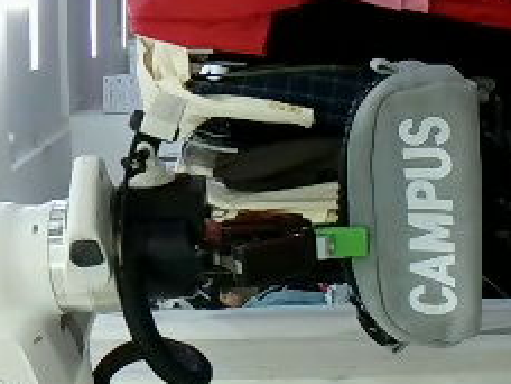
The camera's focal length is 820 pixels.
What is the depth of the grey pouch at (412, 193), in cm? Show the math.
Actual size ≈ 20.7 cm
Edges: (412, 64), (412, 342)
Size in the image = 342 - 64 = 278 px
Depth = focal length · actual size / size in the image = 820 · 20.7 / 278 = 61.1 cm
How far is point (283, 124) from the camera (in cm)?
181.7
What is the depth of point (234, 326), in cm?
220.1
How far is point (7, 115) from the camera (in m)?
4.246
